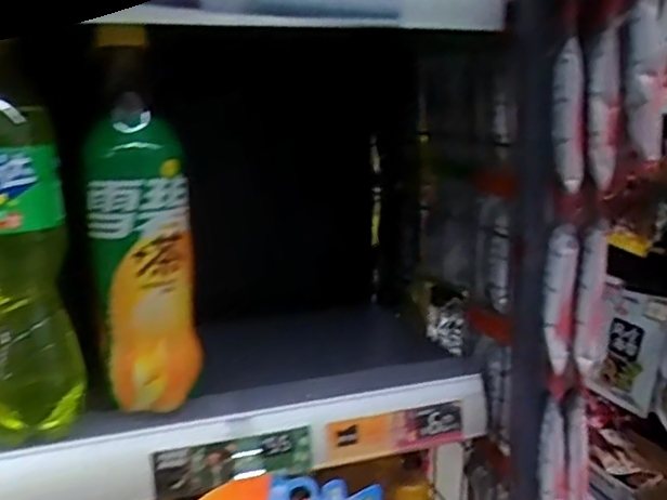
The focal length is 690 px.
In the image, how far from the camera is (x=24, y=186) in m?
0.378

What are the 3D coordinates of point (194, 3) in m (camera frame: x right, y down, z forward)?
(-0.075, -0.132, 0.369)

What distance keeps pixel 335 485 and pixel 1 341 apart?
212 mm

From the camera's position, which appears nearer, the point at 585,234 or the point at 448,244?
the point at 585,234

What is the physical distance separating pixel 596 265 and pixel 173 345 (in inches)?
10.65

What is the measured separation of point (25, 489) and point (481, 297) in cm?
35.7

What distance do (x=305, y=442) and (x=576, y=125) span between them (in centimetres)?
26.2

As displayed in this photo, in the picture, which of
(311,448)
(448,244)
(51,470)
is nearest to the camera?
(51,470)

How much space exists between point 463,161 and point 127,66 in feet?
0.958

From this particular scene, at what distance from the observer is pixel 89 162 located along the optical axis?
418 mm

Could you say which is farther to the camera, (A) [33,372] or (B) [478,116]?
(B) [478,116]

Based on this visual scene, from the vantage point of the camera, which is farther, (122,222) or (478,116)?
(478,116)

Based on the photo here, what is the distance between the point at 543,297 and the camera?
0.447 m

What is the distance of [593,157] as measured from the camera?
41.6 centimetres

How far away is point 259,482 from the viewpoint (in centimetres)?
36.8

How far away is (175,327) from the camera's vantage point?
433mm

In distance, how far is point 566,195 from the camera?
421 millimetres

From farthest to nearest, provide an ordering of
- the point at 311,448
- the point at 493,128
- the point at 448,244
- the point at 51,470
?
the point at 448,244, the point at 493,128, the point at 311,448, the point at 51,470

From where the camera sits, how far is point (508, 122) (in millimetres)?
479

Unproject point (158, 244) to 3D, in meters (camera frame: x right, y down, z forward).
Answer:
(-0.106, -0.004, 0.417)

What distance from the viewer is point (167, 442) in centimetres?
41.5

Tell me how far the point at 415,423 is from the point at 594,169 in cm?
20.5

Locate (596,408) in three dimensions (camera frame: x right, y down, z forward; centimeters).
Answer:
(79.9, 48.3, 209.1)
